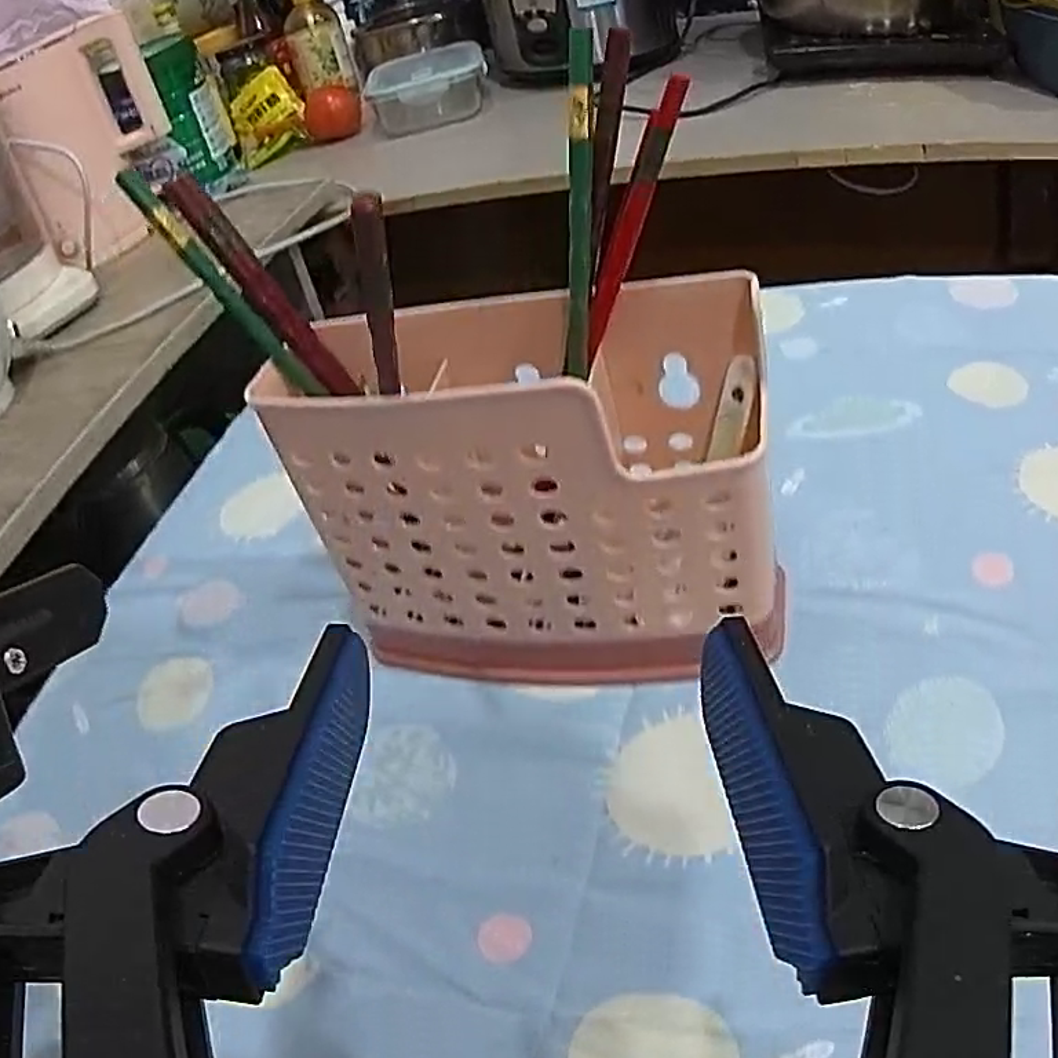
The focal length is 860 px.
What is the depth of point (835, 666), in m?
0.318
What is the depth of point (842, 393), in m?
0.459
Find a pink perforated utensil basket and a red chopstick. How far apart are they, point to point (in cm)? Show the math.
Pink perforated utensil basket: at (525, 526), depth ≈ 30.3 cm
Red chopstick: at (633, 215), depth ≈ 28.6 cm
Gap in the image plane ≈ 11.4 cm
Depth gap = 30.3 − 28.6 = 1.7 cm
Distance = √(gap in the image plane² + depth gap²) = √(11.4² + 1.7²) = 11.5 cm
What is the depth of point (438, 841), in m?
0.300
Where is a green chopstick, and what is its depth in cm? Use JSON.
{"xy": [142, 196], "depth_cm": 28.5}
